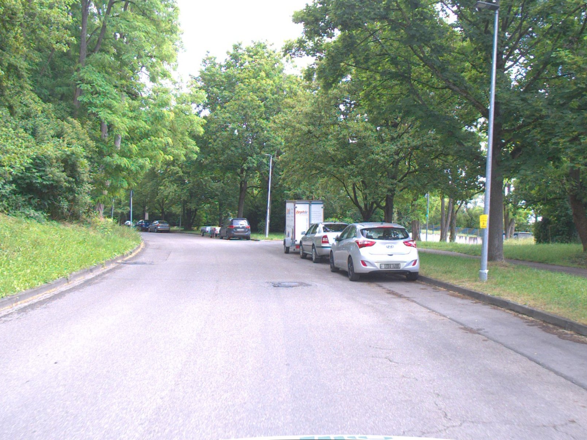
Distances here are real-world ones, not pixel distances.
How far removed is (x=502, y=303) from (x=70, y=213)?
19.8 meters

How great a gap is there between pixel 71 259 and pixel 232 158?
33.8 m

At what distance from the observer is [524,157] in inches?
594

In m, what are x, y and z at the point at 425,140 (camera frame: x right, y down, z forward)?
(5.45, -3.13, 24.19)

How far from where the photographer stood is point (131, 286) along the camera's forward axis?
1351 cm

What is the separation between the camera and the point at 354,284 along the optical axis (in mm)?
14355

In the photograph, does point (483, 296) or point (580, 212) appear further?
point (580, 212)

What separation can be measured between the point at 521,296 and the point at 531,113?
5.45 meters

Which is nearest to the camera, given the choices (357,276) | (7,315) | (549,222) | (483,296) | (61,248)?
(7,315)

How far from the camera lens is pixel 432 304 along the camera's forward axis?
1102 centimetres

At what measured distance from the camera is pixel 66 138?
74.5ft

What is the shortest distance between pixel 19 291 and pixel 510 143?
1314 centimetres

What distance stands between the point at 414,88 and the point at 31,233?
14.2 metres

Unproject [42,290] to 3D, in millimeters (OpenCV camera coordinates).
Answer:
(-4815, 1284, 11570)

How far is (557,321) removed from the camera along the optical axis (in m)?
8.83

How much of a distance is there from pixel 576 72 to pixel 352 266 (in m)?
6.84

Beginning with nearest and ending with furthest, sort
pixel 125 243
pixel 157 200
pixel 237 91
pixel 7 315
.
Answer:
pixel 7 315 < pixel 125 243 < pixel 237 91 < pixel 157 200

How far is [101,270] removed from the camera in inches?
663

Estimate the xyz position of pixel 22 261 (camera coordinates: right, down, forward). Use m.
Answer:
(-6.02, 0.89, 13.44)

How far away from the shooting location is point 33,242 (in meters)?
16.6

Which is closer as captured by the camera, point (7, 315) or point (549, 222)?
point (7, 315)

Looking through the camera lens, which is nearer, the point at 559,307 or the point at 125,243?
the point at 559,307

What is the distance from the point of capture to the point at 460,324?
29.6 feet
